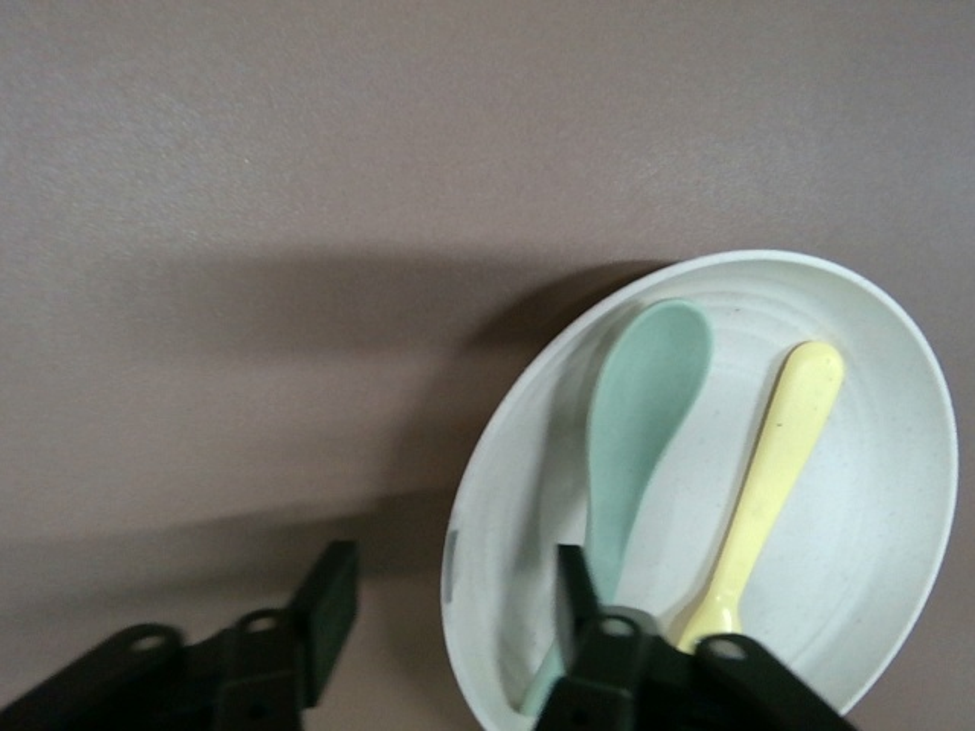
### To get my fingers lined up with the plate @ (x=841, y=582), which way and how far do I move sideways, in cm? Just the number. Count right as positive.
15.6

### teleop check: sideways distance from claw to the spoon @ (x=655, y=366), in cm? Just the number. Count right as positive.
6.3

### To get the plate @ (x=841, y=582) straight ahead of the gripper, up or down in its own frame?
down

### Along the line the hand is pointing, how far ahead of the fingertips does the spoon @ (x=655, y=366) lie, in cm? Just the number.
3.2

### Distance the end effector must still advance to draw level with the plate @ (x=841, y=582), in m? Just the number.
0.077

